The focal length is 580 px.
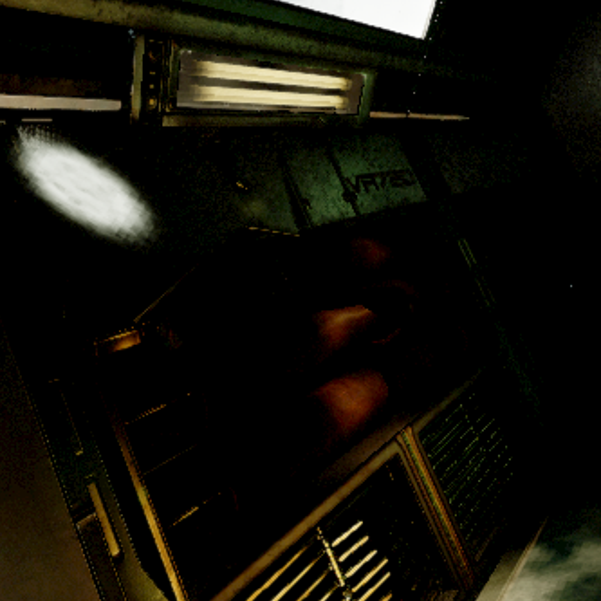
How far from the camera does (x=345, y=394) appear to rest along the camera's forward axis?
9.84ft

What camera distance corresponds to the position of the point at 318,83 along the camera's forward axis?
3397 millimetres

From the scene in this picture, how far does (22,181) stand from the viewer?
1910mm

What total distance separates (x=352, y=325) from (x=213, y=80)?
144 cm

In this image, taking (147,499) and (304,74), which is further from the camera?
(304,74)

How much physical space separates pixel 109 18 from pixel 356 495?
2437 millimetres

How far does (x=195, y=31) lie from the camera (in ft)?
8.29

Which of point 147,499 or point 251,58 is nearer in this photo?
point 147,499

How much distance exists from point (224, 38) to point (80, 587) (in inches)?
92.7

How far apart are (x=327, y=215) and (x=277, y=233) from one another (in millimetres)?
533

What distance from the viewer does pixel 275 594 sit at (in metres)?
2.39

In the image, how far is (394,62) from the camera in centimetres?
411

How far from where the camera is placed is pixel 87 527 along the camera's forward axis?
1640mm

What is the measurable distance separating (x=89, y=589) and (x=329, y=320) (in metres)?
1.76

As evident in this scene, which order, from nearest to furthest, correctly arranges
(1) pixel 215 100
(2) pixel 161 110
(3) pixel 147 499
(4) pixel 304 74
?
(3) pixel 147 499 → (2) pixel 161 110 → (1) pixel 215 100 → (4) pixel 304 74

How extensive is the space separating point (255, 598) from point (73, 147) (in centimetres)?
196

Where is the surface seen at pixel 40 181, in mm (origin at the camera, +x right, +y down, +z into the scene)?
(-939, -433, 1944)

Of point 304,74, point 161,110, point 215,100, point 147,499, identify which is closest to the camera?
point 147,499

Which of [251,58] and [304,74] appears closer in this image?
[251,58]

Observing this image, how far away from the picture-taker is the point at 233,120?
2.88 m

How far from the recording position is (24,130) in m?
2.06

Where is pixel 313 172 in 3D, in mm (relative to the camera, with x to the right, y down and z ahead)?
(56, -768, 3405)

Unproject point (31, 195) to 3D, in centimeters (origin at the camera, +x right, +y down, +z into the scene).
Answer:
(-97, -38, 195)
